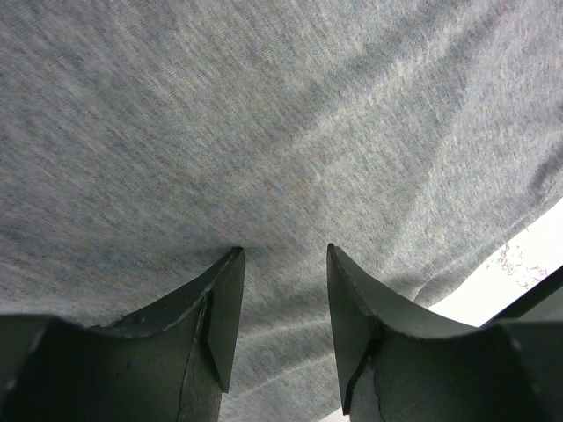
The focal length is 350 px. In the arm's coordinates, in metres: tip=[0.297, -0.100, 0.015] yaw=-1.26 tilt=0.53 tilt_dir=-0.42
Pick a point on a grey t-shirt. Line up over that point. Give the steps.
Grey t-shirt: at (177, 132)
Where the gripper would land: (276, 245)
Error right in the image ~ -0.035 m
Error up in the image ~ 0.057 m
Image right, in the arm's axes = (cos(yaw), sin(yaw)) = (cos(-1.26), sin(-1.26)) = (0.306, -0.952)
Image up, in the arm's axes = (-sin(yaw), cos(yaw)) = (0.952, 0.306)
Move = error right * image right + error up * image up = -0.035 * (0.306, -0.952) + 0.057 * (0.952, 0.306) = (0.044, 0.051) m
Target = tip + move = (0.297, -0.100) + (0.044, 0.051) = (0.341, -0.049) m
Distance to move = sqrt(0.044**2 + 0.051**2) = 0.067 m
Lined up before the move (within 0.02 m)? 0.067 >= 0.02, so no
